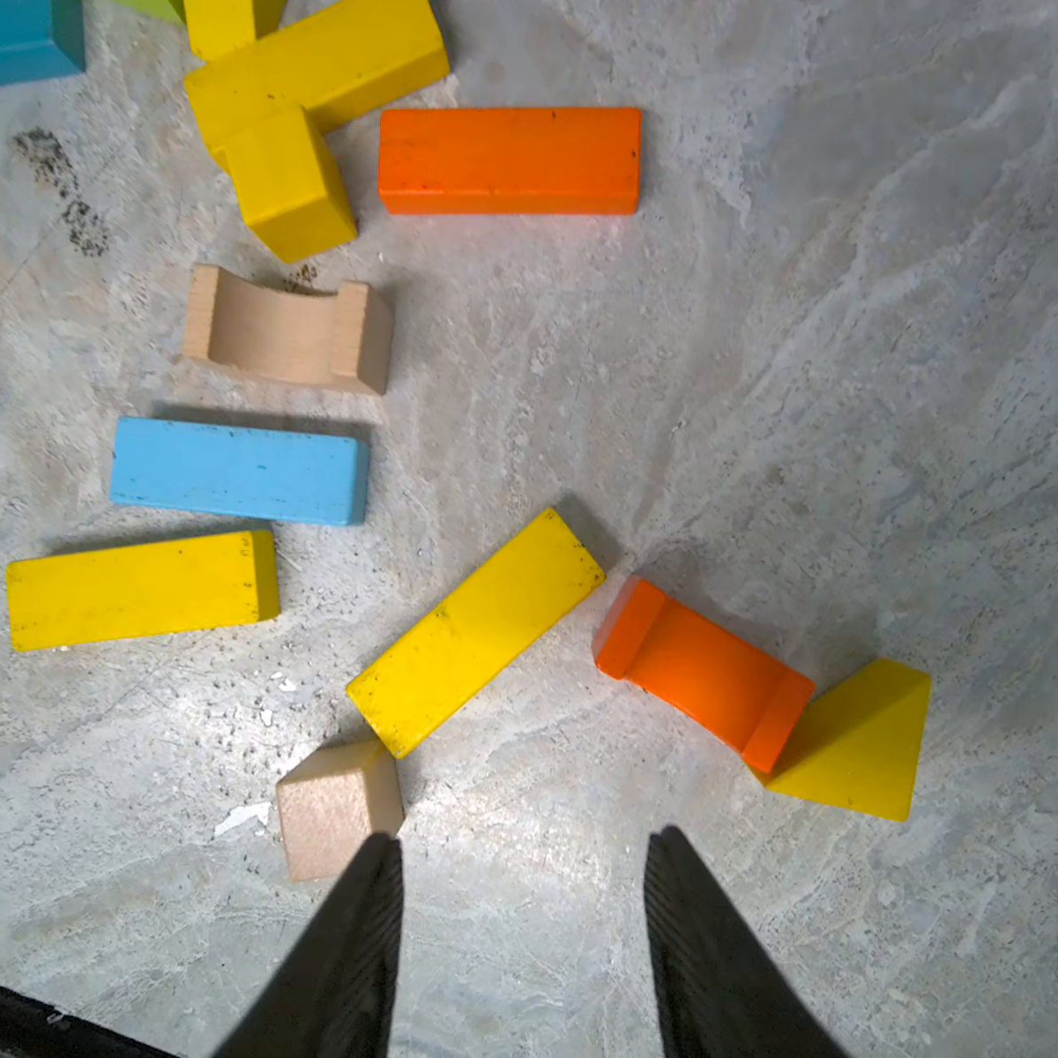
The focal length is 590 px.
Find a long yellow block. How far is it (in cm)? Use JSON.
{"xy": [539, 575], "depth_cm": 19.9}
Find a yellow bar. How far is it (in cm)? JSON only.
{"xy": [363, 53], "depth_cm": 20.8}
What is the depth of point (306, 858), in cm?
18.4
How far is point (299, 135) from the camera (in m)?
0.192
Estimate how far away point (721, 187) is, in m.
0.213
